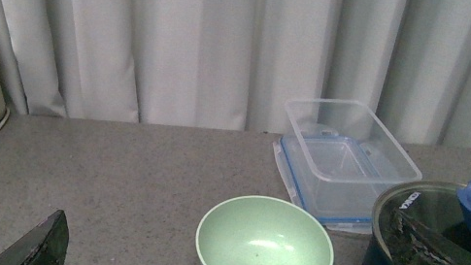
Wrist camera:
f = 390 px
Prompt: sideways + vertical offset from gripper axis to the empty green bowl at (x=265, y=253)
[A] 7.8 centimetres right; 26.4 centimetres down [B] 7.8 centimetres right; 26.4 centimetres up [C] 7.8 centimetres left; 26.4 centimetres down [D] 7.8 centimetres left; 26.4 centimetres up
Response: A

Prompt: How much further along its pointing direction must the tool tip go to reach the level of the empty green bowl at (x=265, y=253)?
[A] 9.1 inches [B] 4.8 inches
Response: A

